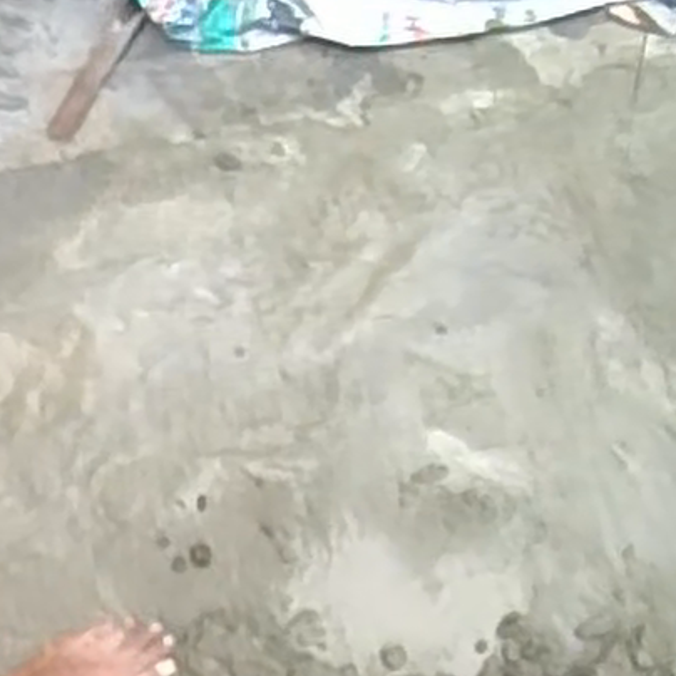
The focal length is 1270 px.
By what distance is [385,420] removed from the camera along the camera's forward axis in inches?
51.75

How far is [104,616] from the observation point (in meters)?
1.247

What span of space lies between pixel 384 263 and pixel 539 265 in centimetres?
17.2

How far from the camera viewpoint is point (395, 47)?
149.4cm

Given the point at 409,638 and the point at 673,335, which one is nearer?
the point at 409,638

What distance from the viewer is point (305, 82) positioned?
1475 millimetres

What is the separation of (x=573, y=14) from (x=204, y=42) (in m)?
0.444

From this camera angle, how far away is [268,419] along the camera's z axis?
1314 mm

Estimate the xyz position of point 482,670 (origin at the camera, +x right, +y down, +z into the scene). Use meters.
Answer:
(0.138, 0.316, 1.205)

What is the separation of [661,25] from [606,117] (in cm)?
14.8

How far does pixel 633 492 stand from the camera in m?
1.277

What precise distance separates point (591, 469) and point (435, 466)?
0.522 feet

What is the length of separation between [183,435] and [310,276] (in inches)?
8.62

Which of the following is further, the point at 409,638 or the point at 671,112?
the point at 671,112

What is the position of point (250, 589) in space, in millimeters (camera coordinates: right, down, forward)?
(-84, 242, 1230)

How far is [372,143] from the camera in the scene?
1.440 metres

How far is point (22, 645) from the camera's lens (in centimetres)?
124.9

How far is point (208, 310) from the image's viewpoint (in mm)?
1350

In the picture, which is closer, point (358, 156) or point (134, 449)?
point (134, 449)

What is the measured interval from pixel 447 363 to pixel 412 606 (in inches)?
10.29

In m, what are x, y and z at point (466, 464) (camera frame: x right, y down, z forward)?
(0.131, 0.129, 1.295)
